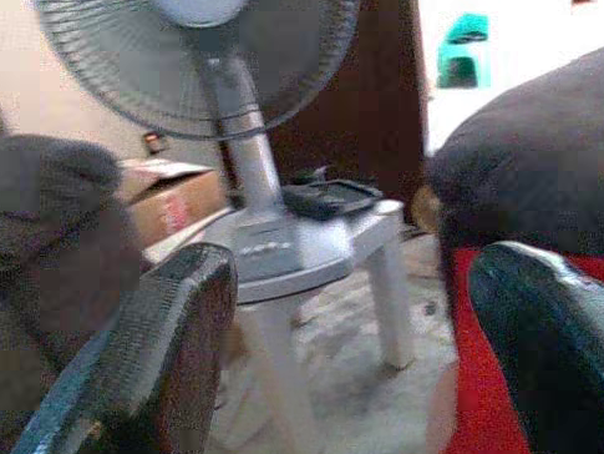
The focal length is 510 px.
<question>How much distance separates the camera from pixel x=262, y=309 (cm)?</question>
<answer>About 70.1 centimetres</answer>
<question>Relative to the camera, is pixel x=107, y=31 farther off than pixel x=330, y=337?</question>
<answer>Nope</answer>
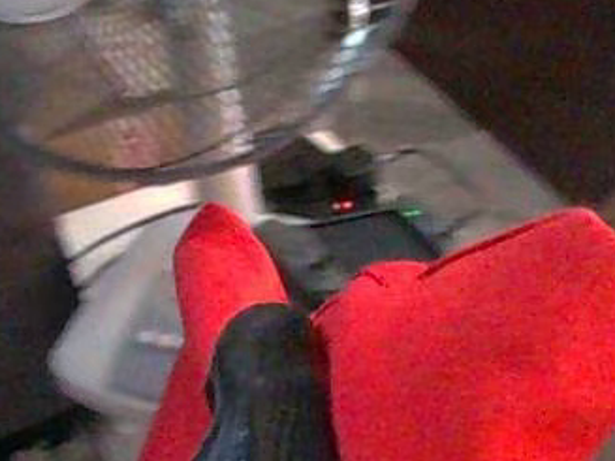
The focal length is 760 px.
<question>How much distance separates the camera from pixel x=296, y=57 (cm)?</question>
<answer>About 40.0 centimetres</answer>
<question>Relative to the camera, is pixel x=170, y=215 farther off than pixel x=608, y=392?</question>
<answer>Yep</answer>
